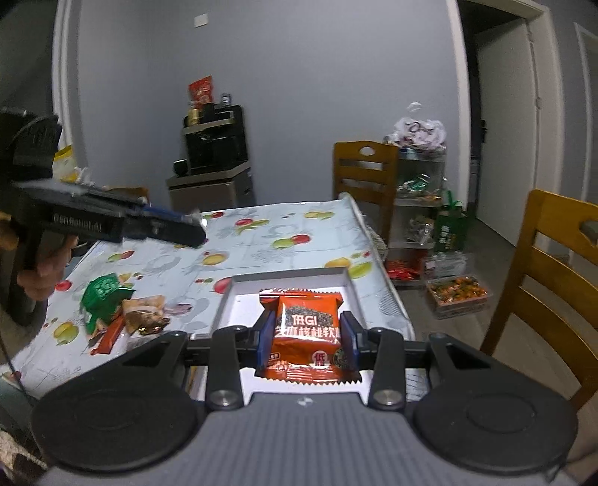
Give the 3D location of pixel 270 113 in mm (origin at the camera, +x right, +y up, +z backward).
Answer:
(-210, 813, -1514)

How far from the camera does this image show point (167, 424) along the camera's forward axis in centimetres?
4.3

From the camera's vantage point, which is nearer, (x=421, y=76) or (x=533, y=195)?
(x=533, y=195)

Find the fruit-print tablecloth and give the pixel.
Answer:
(262,243)

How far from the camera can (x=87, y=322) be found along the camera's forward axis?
0.353 metres

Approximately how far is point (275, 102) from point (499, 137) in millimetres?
2083

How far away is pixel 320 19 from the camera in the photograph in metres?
1.220

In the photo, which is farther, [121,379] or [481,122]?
[481,122]

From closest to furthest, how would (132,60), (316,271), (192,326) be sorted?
(192,326) < (316,271) < (132,60)

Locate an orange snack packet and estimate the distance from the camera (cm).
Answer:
(307, 329), 13.6 cm

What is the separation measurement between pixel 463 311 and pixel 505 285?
905 millimetres

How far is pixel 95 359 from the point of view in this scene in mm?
326

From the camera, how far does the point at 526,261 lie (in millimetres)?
528

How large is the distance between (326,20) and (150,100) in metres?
1.286

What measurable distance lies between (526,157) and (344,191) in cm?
169.2

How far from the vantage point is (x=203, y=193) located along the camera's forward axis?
136.4 cm

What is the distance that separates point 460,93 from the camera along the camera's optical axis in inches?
51.20

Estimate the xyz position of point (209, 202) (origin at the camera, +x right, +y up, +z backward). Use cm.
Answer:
(-49.7, 24.6, -138.0)

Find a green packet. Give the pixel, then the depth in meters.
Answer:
(105, 295), 0.380 meters

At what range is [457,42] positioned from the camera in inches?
45.17
